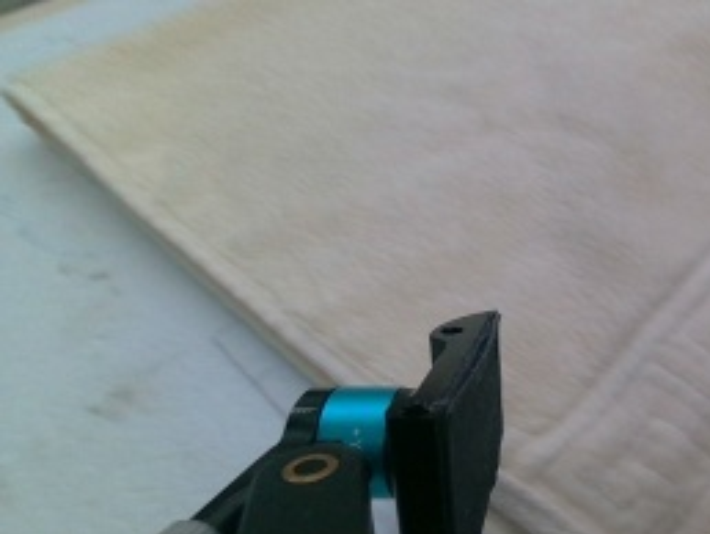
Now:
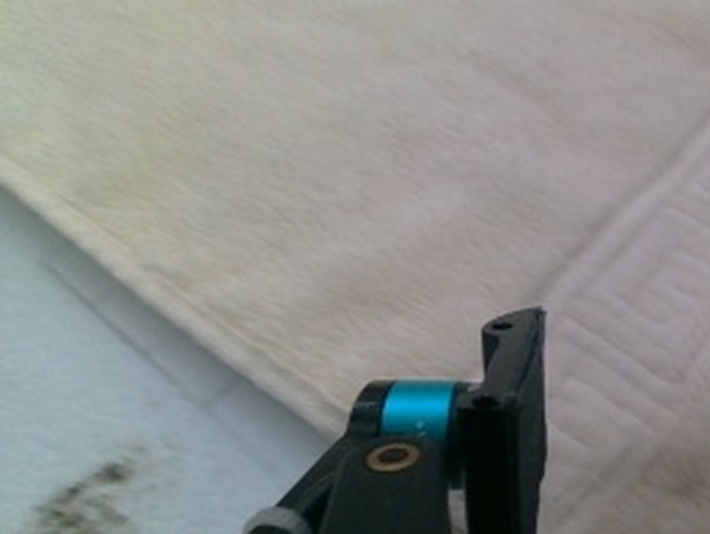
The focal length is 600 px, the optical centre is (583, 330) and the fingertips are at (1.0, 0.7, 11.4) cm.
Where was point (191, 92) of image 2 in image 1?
[323, 164]
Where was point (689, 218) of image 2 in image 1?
out of view
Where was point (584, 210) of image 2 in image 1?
[666, 263]
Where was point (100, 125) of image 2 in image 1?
[248, 192]
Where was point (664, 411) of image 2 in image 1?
out of view
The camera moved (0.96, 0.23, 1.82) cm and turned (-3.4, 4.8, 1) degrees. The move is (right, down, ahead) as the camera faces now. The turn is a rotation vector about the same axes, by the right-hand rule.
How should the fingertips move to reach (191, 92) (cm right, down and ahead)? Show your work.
In image 1: (323, 164)
Lens distortion: small
Without the rotation = (323, 164) rotated by (3.4, -4.8, -1) degrees = (252, 122)
Disparity in x = 252 - 191 = 61 px
Pixels from centre = 252 - 583 = -331 px
Depth = (focal length * move right - pixels from centre * move ahead) / disparity = (600 * 0.96 - (-331) * 1.82) / 61 = (576 - (-602.42)) / 61 = 1178.42 / 61 = 19.3 cm
Right of the camera ≈ -12.8 cm
Down from the camera ≈ -7.8 cm
Offset = (right, down, depth) - fingertips = (-12.8, -7.8, 19.3) - (1.0, 0.7, 11.4) = (-13.8, -8.5, 7.9) cm
Is that point where the fingertips would close? no
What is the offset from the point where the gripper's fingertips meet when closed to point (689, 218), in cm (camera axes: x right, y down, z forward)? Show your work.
In image 1: out of view, so can't triangulate
Estimated depth ≈ 17.6 cm
Right of the camera = (x - centre x) * depth / focal length = (689 - 583) * 17.6 / 600 = 3.1 cm
Down from the camera = (y - centre y) * depth / focal length = (218 - 330) * 17.6 / 600 = -3.3 cm
Offset = (right, down, depth) - fingertips = (3.1, -3.3, 17.6) - (1.0, 0.7, 11.4) = (2.1, -4.0, 6.2) cm
Is that point where the fingertips would close? no
